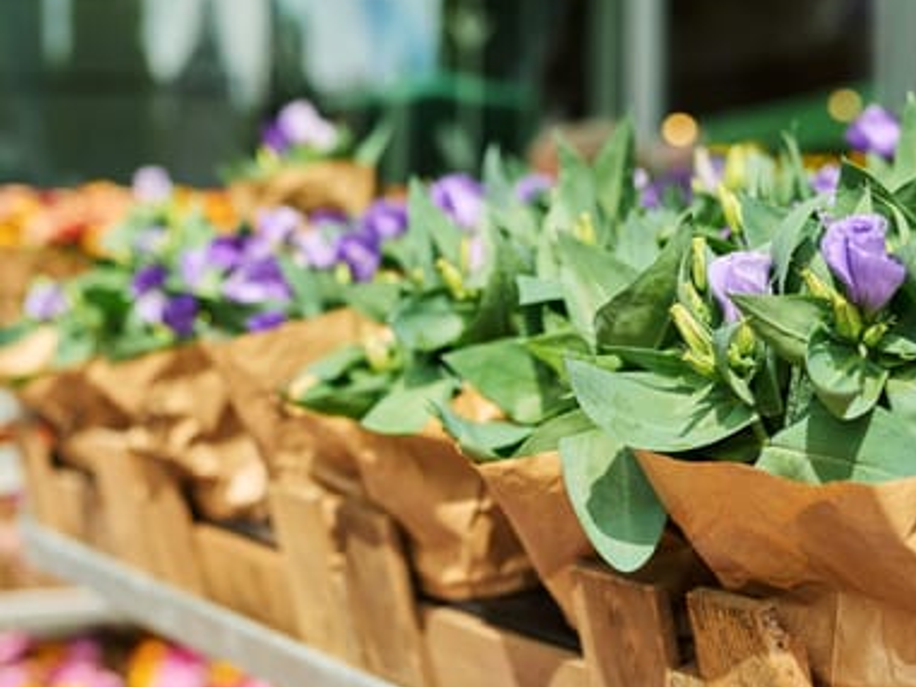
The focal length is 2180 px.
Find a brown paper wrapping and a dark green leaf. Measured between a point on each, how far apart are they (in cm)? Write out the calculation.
Brown paper wrapping: at (876, 582), depth ~ 93.3 cm
Dark green leaf: at (657, 409), depth ~ 96.7 cm
Gap across the image ~ 11.9 cm
Depth gap = 96.7 - 93.3 = 3.4 cm
Distance = sqrt(gap across the image**2 + depth gap**2) = sqrt(11.9**2 + 3.4**2) = 12.4 cm
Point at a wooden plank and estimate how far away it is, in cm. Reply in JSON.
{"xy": [381, 596], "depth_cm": 126.2}
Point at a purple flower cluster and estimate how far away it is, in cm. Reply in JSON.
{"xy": [861, 260], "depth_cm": 89.8}
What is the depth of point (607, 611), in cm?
103.6
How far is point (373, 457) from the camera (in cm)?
122.4
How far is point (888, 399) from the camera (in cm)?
92.8
